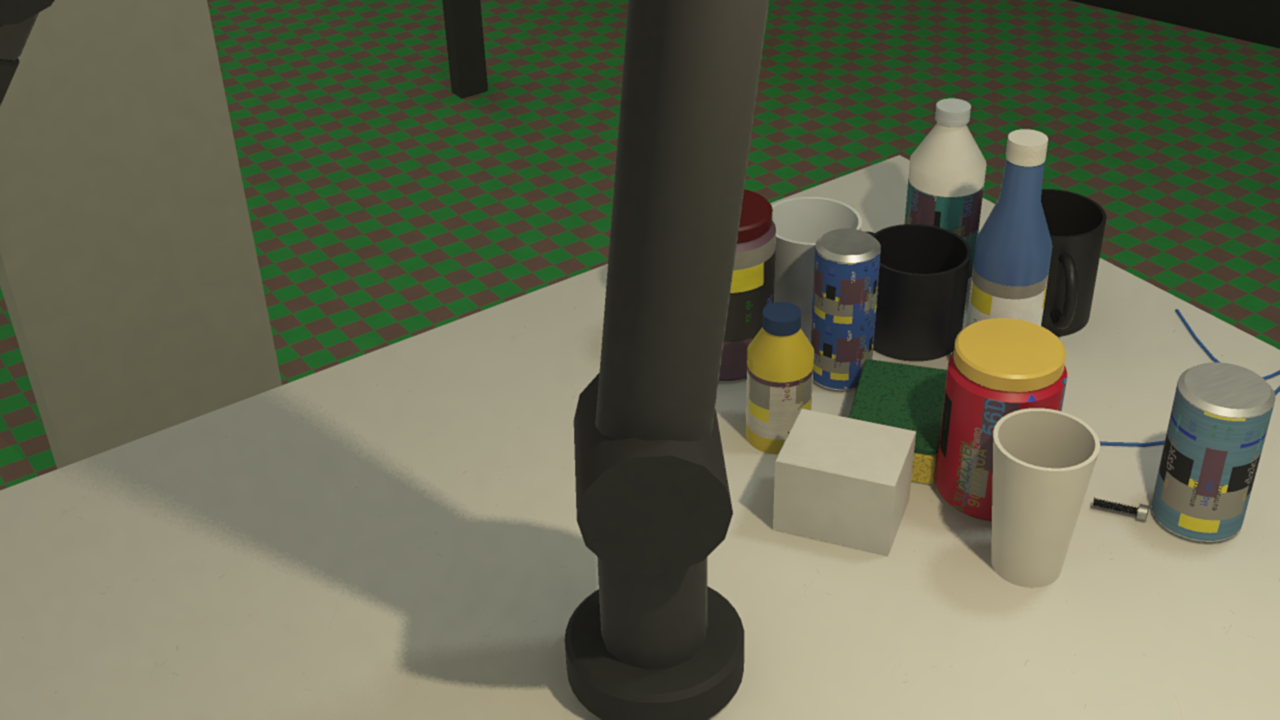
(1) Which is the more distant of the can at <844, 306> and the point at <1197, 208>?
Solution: point at <1197, 208>
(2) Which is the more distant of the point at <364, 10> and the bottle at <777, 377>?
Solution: point at <364, 10>
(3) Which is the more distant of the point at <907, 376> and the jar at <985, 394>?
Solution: point at <907, 376>
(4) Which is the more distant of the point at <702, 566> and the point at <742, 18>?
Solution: point at <702, 566>
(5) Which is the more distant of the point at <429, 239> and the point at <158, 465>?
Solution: point at <429, 239>
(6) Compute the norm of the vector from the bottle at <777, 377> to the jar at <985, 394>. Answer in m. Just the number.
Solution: 0.17
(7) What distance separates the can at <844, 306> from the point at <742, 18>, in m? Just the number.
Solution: 0.52
